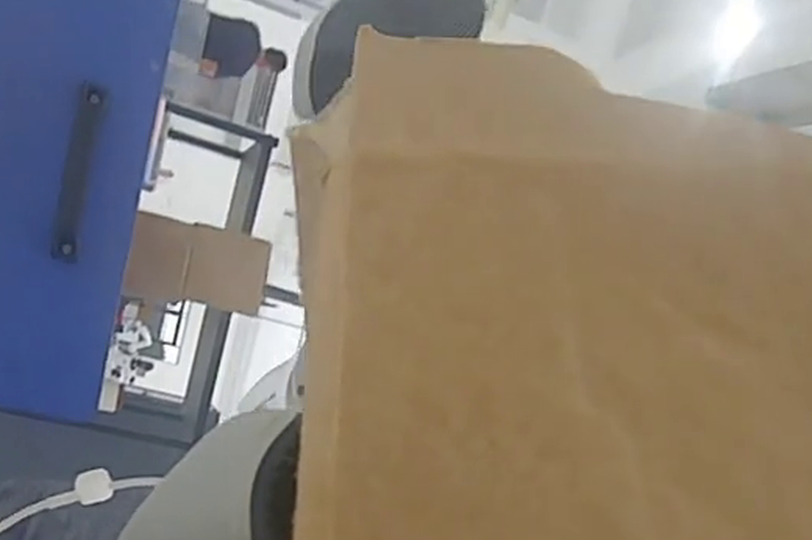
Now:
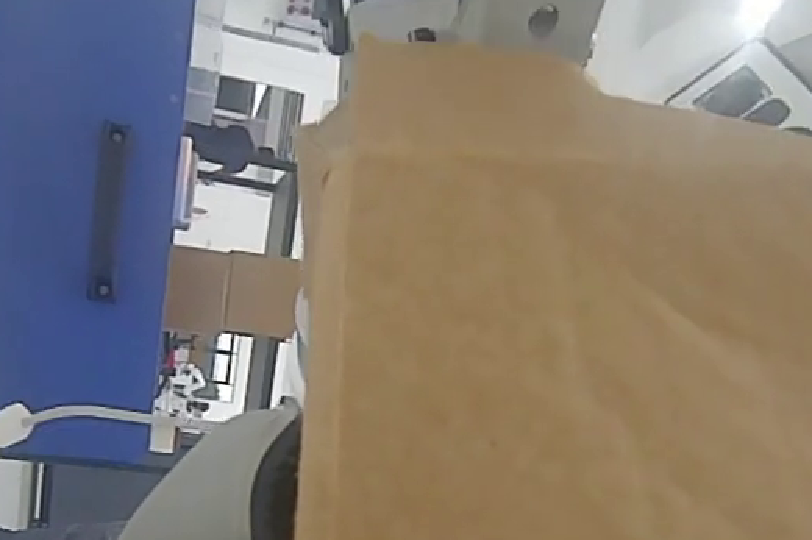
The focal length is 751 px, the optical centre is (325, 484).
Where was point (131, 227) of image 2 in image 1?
[100, 189]
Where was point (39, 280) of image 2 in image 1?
[1, 232]
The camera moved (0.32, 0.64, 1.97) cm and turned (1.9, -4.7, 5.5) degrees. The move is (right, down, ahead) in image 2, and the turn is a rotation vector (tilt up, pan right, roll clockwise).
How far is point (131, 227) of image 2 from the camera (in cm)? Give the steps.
In image 1: (100, 189)
Lens distortion: small
Corrected for the turn = (100, 189) rotated by (-1.9, 4.7, -5.5) degrees = (143, 243)
Disparity in y = 243 - 227 = 16 px
Pixels from centre = 243 - 484 = -241 px
Depth = (focal length · move down - pixels from centre · move ahead) / disparity = (751 · 0.64 - (-241) · 1.97) / 16 = (480.64 - (-474.77)) / 16 = 955.41 / 16 = 59.7 cm
